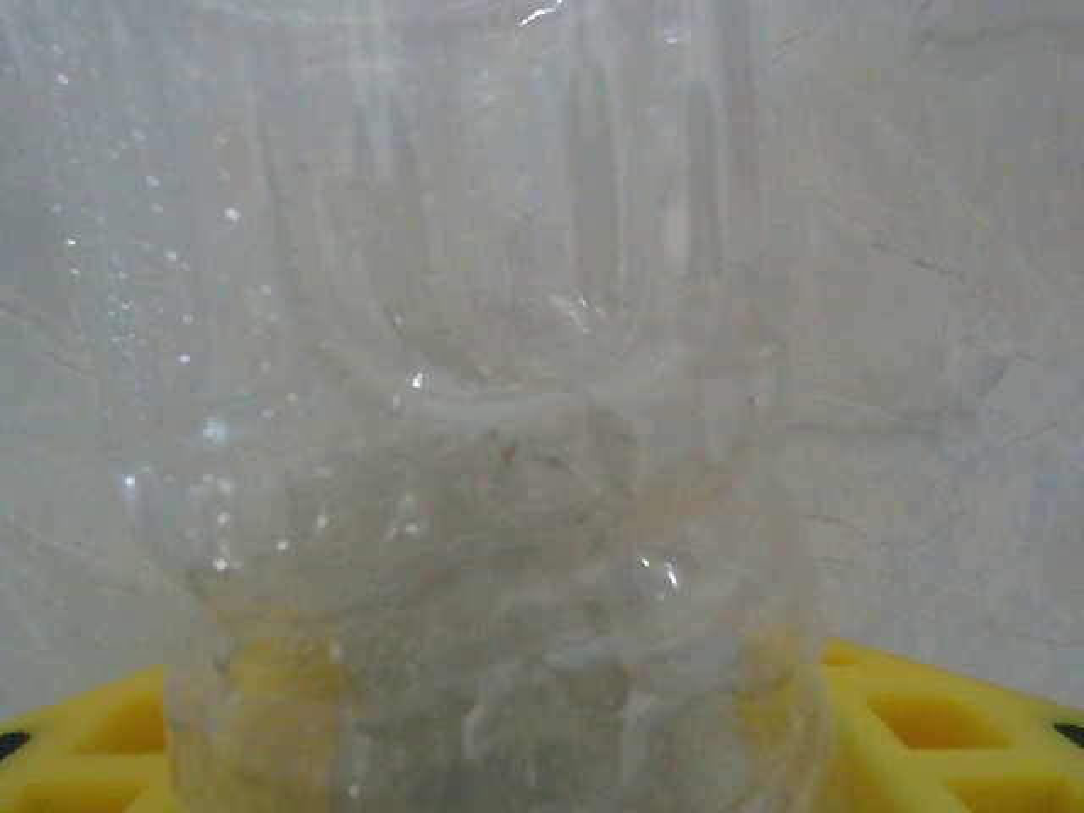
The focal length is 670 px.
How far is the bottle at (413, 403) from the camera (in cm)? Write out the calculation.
Physical size ≈ 10.8 cm
Opposite edges: (103, 434), (784, 368)
Apparent size = √((784 - 103)² + (434 - 368)²) = 684 px
Distance from the camera = focal length × physical size / apparent size = 670 × 10.8 / 684 = 10.6 cm
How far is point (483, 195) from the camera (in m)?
0.109
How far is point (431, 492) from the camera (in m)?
0.094
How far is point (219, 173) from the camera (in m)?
0.101
